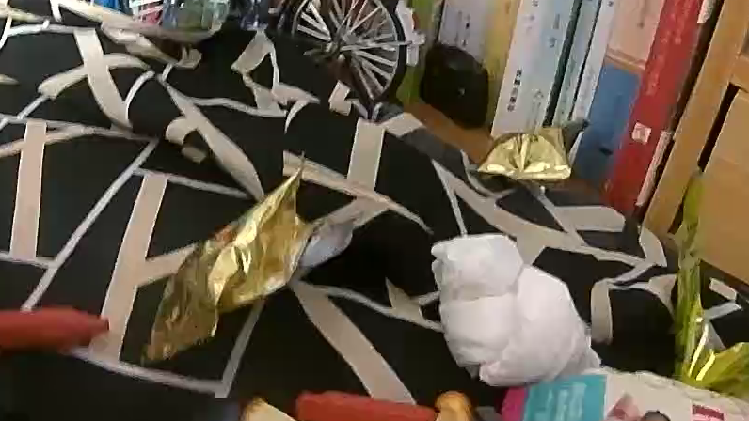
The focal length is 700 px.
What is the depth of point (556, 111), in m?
0.316
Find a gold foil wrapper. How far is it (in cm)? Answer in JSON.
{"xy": [533, 155], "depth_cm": 27.4}
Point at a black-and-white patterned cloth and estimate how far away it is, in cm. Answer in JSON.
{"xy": [73, 147], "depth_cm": 27.0}
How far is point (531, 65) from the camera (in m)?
0.318
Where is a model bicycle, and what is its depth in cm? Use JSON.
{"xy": [335, 11], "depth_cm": 32.4}
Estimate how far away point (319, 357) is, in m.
0.195
